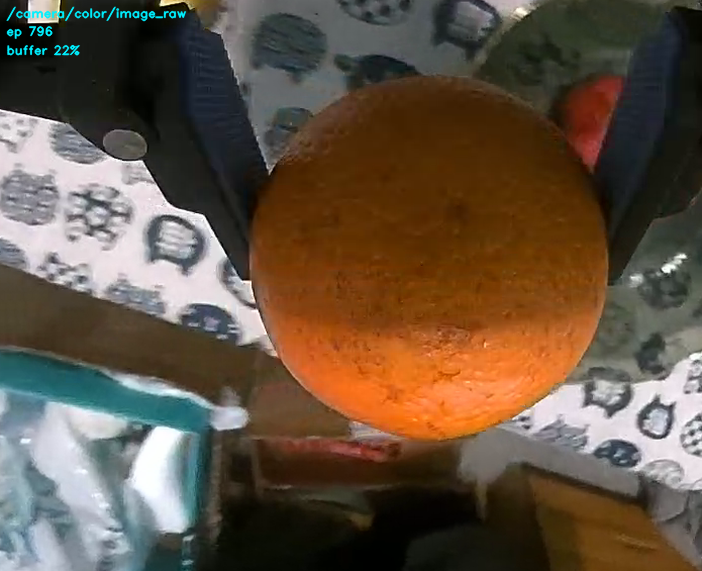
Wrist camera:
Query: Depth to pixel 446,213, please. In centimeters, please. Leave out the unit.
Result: 9.0
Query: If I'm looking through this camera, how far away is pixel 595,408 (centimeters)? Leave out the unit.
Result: 41.0
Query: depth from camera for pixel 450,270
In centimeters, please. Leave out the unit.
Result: 8.9
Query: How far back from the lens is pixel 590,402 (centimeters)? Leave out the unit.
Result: 40.8
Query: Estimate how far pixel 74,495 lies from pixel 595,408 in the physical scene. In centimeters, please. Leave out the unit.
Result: 43.0
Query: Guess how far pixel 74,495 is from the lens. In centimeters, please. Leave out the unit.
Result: 47.9
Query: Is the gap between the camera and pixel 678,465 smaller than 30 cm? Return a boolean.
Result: false
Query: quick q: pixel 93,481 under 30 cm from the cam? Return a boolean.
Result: false
